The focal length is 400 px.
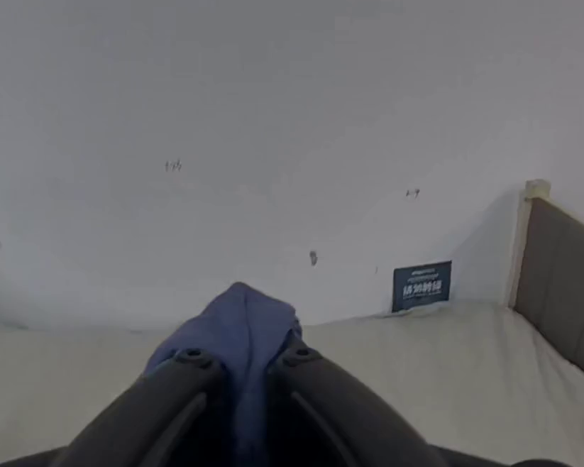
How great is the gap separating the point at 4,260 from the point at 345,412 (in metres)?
1.36

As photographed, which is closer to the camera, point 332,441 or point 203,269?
point 332,441

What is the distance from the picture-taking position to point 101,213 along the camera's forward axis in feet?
3.35

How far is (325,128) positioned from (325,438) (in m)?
0.93

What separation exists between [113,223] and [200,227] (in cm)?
24.6

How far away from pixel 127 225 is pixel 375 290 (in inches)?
28.12

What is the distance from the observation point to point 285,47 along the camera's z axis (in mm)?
878

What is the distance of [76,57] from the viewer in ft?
2.82

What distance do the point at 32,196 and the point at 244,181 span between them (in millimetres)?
627

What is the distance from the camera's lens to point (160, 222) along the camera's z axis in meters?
1.04

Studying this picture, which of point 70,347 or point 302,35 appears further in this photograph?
point 70,347

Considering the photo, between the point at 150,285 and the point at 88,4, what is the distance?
79.1 centimetres

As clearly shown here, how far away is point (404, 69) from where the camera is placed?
90.7 centimetres

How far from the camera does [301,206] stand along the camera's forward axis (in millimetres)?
1032

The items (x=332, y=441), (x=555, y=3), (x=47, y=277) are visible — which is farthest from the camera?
(x=47, y=277)

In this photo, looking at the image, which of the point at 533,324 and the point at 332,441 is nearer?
the point at 332,441

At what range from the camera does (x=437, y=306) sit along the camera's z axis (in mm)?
1134

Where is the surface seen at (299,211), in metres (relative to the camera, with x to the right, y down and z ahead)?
(0.019, -0.057, 1.036)

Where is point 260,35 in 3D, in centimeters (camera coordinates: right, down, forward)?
(-6.7, -46.3, 86.3)

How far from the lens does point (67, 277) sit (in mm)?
1097

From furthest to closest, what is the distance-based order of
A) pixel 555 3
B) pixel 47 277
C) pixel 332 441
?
pixel 47 277, pixel 555 3, pixel 332 441

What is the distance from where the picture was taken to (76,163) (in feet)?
3.17

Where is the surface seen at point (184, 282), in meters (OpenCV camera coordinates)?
(-0.297, 0.142, 1.105)
